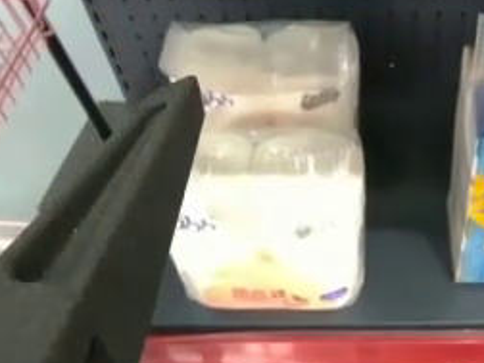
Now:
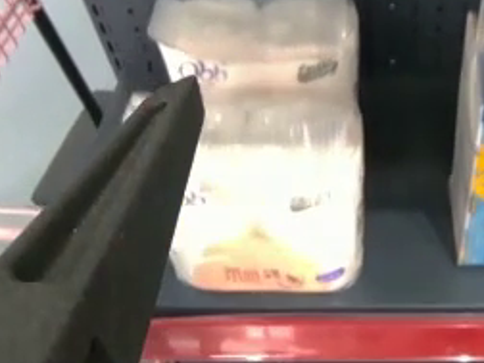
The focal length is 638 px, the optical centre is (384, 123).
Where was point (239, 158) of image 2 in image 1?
[246, 186]
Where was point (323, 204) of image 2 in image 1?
[327, 229]
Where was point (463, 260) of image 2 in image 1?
[460, 279]
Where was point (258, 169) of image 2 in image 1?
[264, 198]
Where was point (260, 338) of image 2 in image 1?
[264, 354]
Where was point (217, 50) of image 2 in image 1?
[225, 81]
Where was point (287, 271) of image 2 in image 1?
[292, 291]
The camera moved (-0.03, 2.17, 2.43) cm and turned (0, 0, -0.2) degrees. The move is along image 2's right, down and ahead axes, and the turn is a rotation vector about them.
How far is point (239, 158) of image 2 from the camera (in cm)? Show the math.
Match in image 1: (246, 186)
Lens distortion: small
With the camera's turn undone = (246, 186) rotated by (0, 0, 0.2) degrees = (246, 186)
Shift in y = 186 - 158 = 28 px
Pixels from centre = 186 - 123 = 63 px
Depth = (focal length * move down - pixels from centre * move ahead) / shift = (638 * 2.17 - 63 * 2.43) / 28 = (1384.46 - 153.09) / 28 = 1231.37 / 28 = 44.0 cm
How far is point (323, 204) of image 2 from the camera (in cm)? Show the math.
Match in image 1: (327, 229)
Lens distortion: small
With the camera's turn undone = (327, 229) rotated by (0, 0, 0.2) degrees = (327, 229)
Shift in y = 229 - 204 = 25 px
Pixels from centre = 229 - 123 = 106 px
Depth = (focal length * move down - pixels from centre * move ahead) / shift = (638 * 2.17 - 106 * 2.43) / 25 = (1384.46 - 257.58) / 25 = 1126.88 / 25 = 45.1 cm
